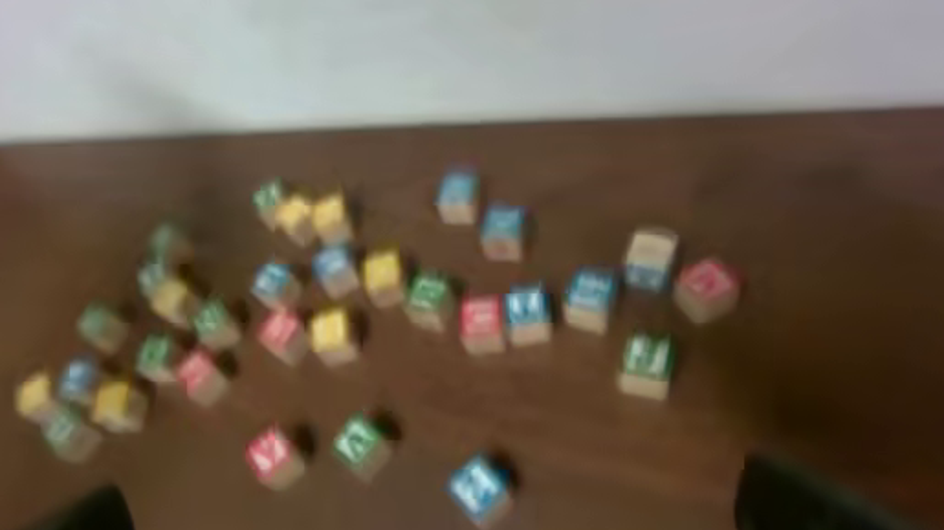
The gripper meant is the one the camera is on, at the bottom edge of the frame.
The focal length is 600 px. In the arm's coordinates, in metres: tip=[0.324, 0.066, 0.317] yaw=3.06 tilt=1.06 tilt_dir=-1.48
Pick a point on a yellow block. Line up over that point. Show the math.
Yellow block: pixel (382, 263)
Where the gripper would land: below the image
Offset right in the image ≈ -0.117 m
Offset up in the image ≈ 0.292 m
Image right, in the arm's axes = (cos(yaw), sin(yaw)) = (cos(3.06), sin(3.06)) = (-0.997, 0.082)
Image up, in the arm's axes = (-sin(yaw), cos(yaw)) = (-0.082, -0.997)
Move = offset right * image right + offset up * image up = -0.117 * (-0.997, 0.082) + 0.292 * (-0.082, -0.997) = (0.093, -0.301) m
New position = tip + move = (0.324, 0.066) + (0.093, -0.301) = (0.417, -0.235) m
Distance to move = sqrt(0.093^2 + (-0.301)^2) = 0.315 m
Lined up before the move (within 0.02 m)? 0.315 >= 0.02, so no
